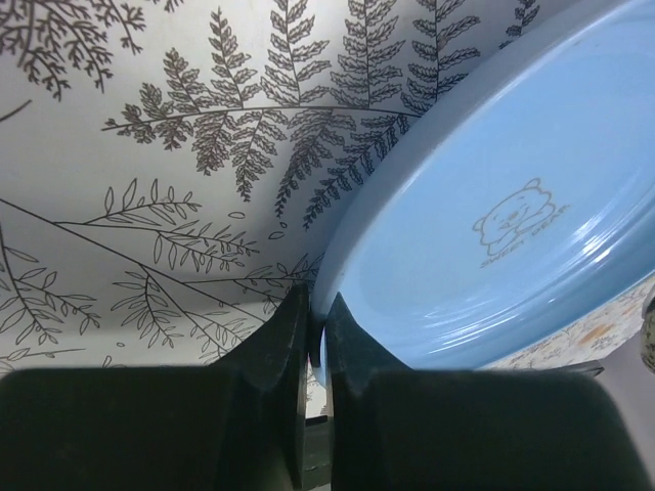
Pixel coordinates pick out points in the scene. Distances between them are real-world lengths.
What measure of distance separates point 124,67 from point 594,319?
1.589 ft

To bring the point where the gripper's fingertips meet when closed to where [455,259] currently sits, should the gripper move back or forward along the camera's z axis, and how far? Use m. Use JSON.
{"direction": "forward", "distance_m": 0.023}

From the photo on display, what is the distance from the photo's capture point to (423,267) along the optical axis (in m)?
0.166

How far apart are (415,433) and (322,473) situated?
1.174 feet

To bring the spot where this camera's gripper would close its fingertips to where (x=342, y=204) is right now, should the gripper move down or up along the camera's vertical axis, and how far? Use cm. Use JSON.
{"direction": "up", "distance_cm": 3.3}

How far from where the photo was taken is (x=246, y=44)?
3.36 inches

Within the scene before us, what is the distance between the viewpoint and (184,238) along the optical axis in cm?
11.2

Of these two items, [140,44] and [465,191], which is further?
[465,191]

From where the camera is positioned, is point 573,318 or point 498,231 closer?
point 498,231

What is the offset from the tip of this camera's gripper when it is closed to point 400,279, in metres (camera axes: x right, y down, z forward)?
(0.035, -0.005, 0.015)

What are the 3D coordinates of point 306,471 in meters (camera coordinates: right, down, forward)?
(-0.010, 0.177, 0.318)

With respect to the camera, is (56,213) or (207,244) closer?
(56,213)

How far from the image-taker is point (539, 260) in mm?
202

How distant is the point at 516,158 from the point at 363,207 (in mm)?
68

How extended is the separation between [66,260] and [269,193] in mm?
55

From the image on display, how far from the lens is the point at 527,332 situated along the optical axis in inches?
8.50

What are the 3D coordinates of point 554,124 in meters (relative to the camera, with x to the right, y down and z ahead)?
(0.078, -0.042, 0.132)

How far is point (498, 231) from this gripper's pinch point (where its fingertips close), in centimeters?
8.5

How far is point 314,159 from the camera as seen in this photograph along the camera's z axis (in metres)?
0.114

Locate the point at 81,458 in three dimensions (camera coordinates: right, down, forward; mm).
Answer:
(-18, 16, 30)

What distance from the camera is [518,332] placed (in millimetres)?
216

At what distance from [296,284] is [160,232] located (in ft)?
0.174

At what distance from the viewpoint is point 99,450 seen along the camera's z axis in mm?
30

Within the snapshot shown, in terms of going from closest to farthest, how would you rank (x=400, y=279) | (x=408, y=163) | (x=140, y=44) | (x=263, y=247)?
(x=140, y=44) → (x=408, y=163) → (x=263, y=247) → (x=400, y=279)

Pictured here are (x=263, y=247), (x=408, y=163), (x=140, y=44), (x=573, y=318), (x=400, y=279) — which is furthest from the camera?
(x=573, y=318)

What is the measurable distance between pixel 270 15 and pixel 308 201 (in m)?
0.053

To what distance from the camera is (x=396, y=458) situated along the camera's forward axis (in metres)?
0.033
